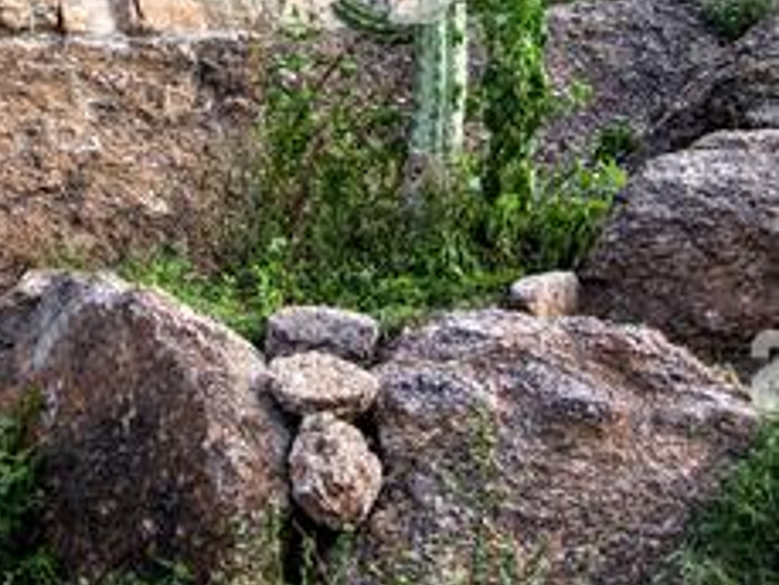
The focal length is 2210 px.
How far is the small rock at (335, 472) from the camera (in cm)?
504.7
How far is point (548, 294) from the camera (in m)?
5.98
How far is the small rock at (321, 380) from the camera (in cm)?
526.6
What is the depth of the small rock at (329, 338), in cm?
564.8
